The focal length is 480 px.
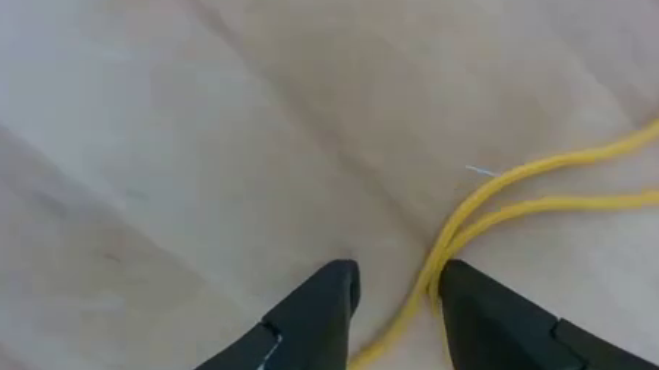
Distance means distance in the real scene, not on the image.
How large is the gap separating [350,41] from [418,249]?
0.136 feet

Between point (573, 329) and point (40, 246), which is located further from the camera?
point (40, 246)

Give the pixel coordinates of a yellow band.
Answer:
(595, 176)

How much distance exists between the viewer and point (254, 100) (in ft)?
0.287

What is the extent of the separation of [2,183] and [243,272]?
0.155 feet

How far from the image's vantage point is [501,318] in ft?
0.241

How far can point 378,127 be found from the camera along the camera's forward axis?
0.088m

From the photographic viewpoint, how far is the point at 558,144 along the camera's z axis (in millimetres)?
88

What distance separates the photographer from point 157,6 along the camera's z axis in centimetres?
8.4

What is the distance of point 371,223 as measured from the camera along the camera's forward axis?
93mm

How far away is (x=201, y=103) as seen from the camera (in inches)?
3.45

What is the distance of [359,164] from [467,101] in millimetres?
23

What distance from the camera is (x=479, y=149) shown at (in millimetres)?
89

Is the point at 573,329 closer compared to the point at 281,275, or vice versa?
the point at 573,329

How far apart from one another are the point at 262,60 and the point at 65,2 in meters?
0.034

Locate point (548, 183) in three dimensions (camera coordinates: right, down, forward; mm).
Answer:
(42, 0, 90)

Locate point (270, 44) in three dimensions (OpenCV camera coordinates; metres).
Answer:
(-0.010, -0.024, 0.085)
